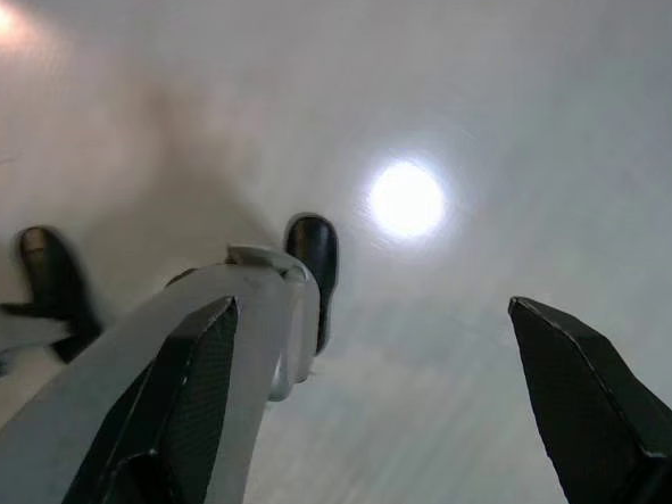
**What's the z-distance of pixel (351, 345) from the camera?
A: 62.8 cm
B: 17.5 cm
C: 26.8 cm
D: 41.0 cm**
A

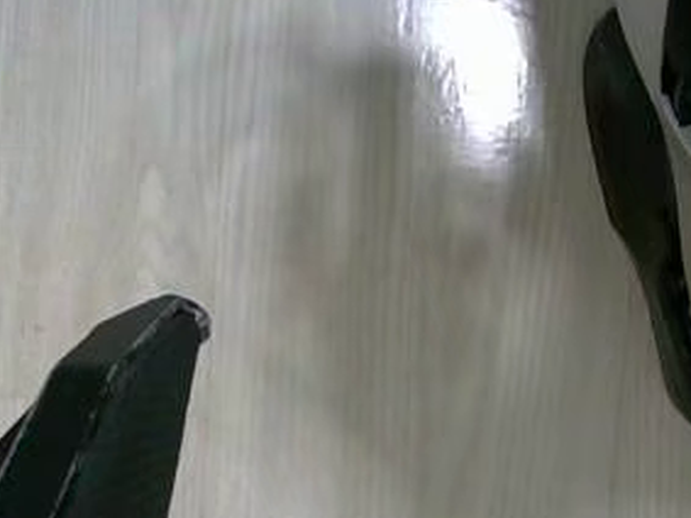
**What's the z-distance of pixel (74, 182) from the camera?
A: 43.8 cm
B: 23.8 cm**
A

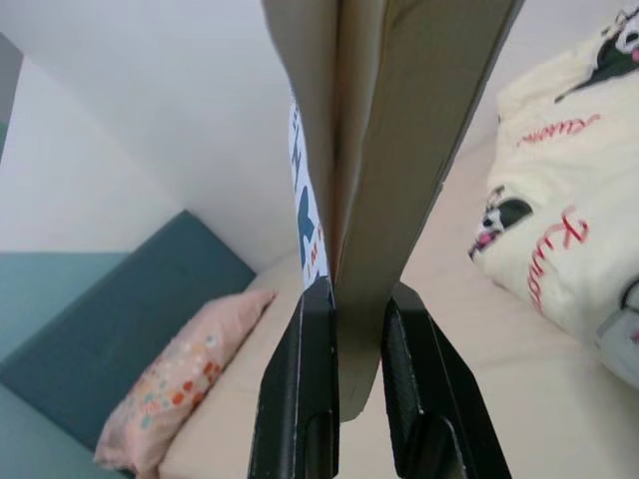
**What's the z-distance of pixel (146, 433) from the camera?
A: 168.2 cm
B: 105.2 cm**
B

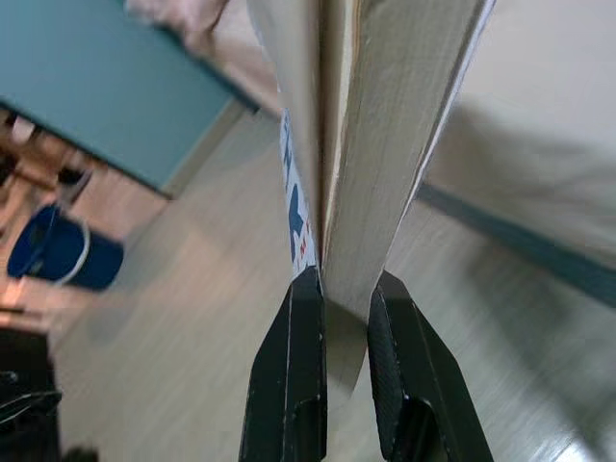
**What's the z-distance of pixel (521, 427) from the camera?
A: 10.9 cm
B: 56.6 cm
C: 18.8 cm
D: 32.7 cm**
B

